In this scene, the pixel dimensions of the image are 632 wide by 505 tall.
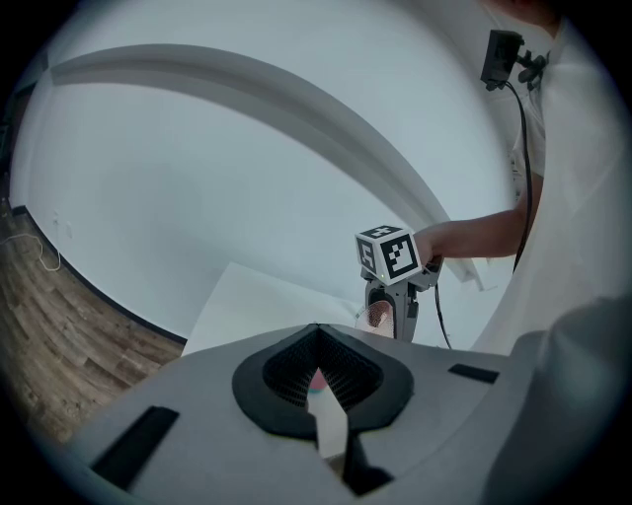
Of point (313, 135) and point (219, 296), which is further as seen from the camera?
point (313, 135)

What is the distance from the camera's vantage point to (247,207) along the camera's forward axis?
57.3 cm

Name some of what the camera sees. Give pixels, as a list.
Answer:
- cup [377,316]

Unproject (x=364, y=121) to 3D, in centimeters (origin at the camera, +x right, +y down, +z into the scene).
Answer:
(17.3, -48.1, 43.2)

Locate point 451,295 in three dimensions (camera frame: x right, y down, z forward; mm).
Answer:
(1495, 483, 1302)

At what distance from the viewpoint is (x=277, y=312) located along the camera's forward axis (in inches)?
17.97

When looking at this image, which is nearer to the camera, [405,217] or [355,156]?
[355,156]

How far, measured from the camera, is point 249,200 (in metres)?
0.567

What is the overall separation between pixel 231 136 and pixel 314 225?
0.524 metres

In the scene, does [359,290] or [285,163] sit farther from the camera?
[359,290]

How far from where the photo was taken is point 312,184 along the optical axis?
61.2 centimetres

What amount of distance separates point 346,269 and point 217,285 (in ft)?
1.976

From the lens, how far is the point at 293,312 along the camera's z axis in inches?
19.61

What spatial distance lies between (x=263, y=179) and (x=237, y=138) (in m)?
0.206

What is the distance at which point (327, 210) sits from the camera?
2.182ft

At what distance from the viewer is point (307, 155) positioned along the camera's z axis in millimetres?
567

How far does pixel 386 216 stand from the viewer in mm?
758

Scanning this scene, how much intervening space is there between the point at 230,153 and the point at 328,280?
74.7cm
